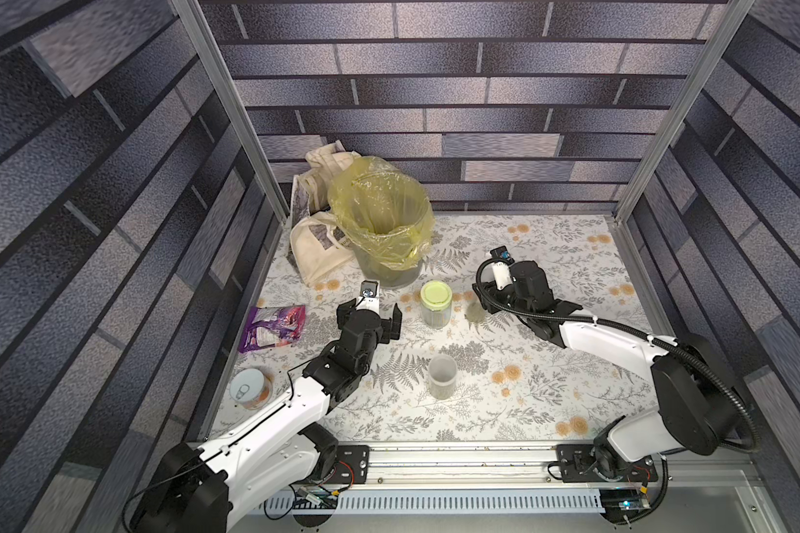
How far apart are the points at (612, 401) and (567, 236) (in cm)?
52.4
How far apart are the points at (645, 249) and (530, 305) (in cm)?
69.6
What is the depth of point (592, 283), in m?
1.06
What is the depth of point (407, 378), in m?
0.88
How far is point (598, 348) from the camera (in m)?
0.57
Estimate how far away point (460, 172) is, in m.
1.16
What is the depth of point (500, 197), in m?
1.23
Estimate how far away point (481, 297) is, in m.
0.81
